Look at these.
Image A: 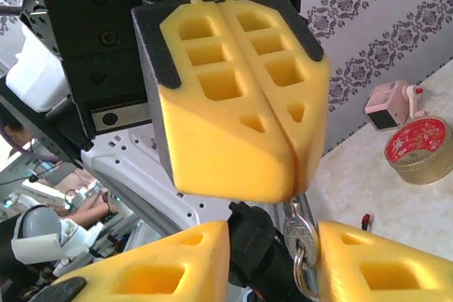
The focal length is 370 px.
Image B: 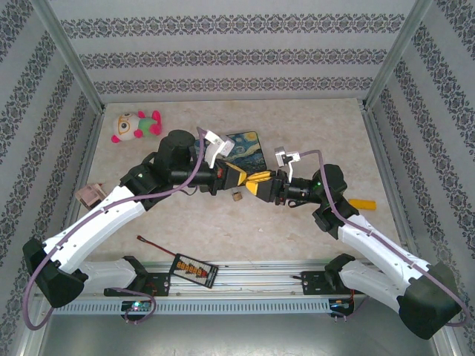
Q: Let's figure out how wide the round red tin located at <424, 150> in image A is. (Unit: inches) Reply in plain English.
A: The estimated width of the round red tin located at <424, 150> in image A is 3.6 inches.
